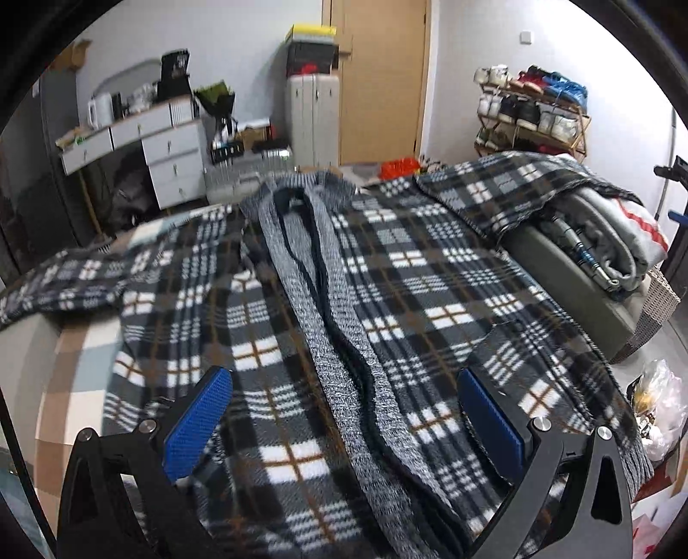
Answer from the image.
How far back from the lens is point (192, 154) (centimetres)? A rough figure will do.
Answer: 103
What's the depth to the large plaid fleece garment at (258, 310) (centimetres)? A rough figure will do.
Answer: 22
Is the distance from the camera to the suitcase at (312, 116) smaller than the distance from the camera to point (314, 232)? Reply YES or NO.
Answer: NO
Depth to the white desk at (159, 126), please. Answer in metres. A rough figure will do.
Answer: 0.88
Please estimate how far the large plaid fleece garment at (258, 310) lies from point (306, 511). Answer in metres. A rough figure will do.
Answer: 0.16
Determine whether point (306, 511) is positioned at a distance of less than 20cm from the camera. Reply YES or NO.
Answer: YES
